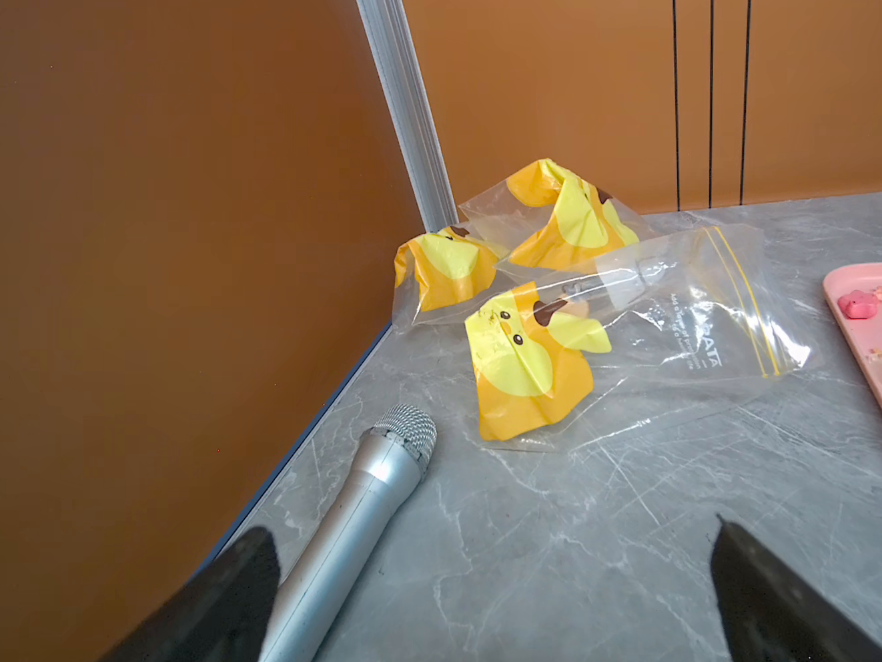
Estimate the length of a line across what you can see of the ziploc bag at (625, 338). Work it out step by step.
True size ≈ 18.0 cm
Edge pixels: (475, 379), (783, 296)
Size in the image = sqrt((783 - 475)^2 + (379 - 296)^2) = 319 px
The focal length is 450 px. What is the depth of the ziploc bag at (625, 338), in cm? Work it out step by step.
Depth = focal length * true size / size in the image = 450 * 18.0 / 319 = 25.4 cm
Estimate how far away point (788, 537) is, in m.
0.222
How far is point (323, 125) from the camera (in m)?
0.479
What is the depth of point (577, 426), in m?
0.313
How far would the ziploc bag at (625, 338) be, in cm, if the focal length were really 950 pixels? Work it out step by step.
Depth = focal length * true size / size in the image = 950 * 18.0 / 319 = 53.6 cm
